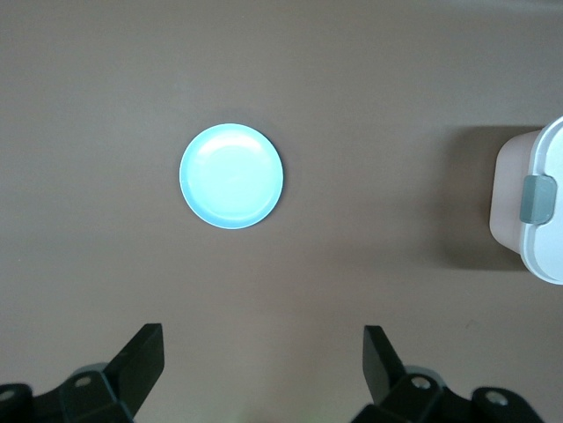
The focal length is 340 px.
What's the depth of the point at <370, 114> in this frame?
Answer: The point at <370, 114> appears at a camera distance of 59.1 cm.
Which is the far one, the point at <305, 406> or the point at <540, 80>?
Answer: Of the point at <305, 406> and the point at <540, 80>, the one sitting further away is the point at <305, 406>.
How far do you reckon the point at <155, 112> is from the point at <370, 114>?
Answer: Measured in 3D, the distance from the point at <155, 112> to the point at <370, 114> is 38.2 cm.
Along the viewing direction, how far away is the point at <48, 213>?
Answer: The distance from the camera to the point at <48, 213> is 64.9 cm.
